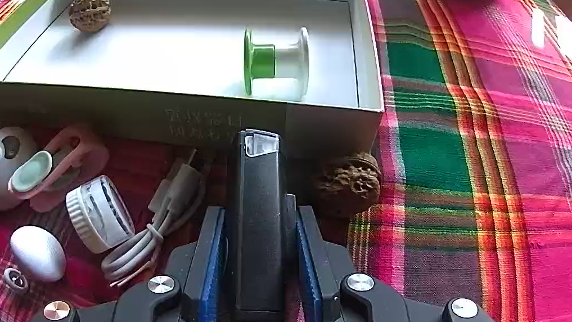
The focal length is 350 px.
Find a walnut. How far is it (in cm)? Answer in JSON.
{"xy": [346, 183], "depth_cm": 12.0}
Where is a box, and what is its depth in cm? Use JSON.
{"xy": [162, 74], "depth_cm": 19.4}
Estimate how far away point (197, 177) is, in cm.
13.4
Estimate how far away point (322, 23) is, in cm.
22.1
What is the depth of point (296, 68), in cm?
16.9
